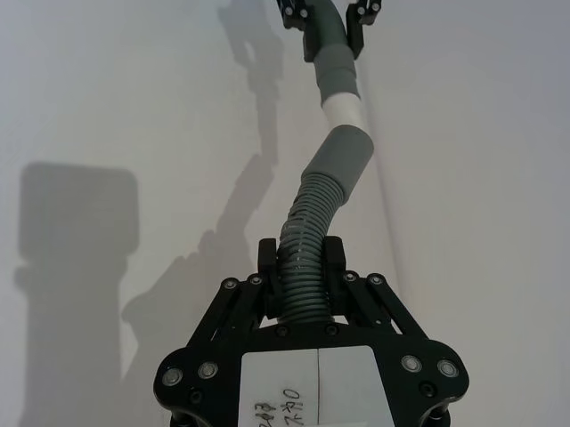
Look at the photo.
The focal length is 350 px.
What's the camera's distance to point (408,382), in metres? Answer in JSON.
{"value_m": 0.099}
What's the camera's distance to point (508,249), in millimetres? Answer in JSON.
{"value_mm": 448}
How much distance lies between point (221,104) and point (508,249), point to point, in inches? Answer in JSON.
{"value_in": 15.8}
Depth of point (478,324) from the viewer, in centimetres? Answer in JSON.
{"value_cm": 45.1}
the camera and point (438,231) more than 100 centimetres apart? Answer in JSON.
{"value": false}
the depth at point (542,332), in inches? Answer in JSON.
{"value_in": 16.5}
